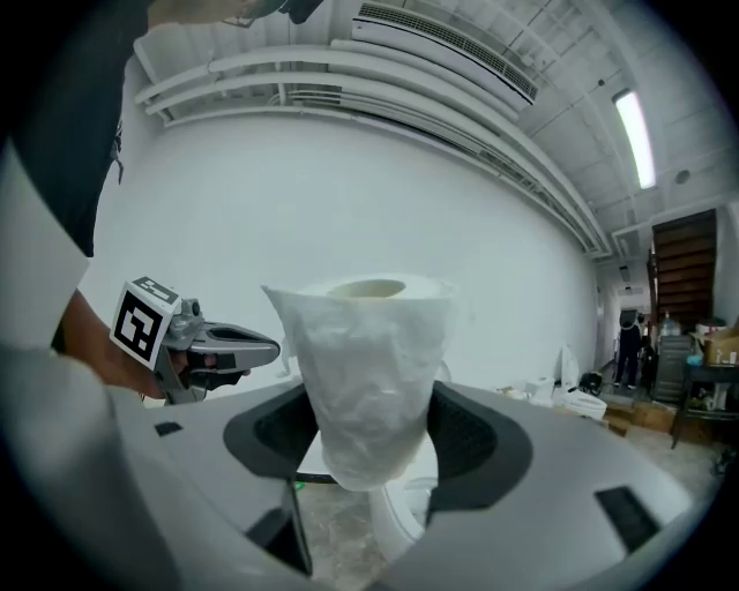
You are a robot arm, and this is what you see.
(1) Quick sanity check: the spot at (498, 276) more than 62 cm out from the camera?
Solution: Yes.
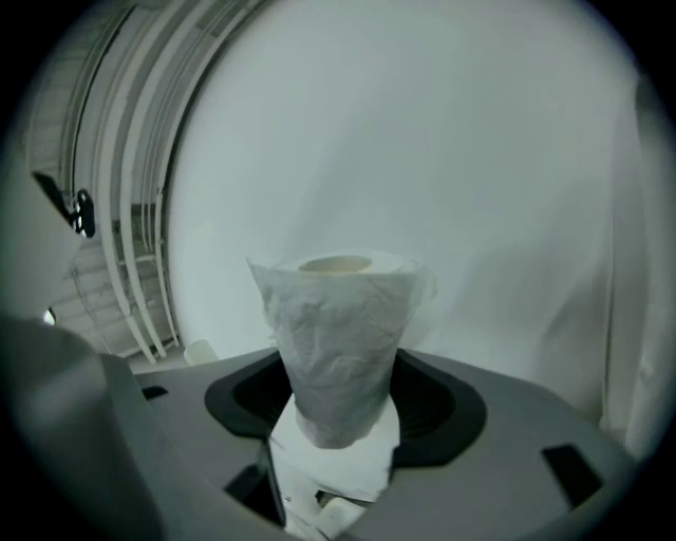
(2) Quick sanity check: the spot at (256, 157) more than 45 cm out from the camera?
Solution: No.
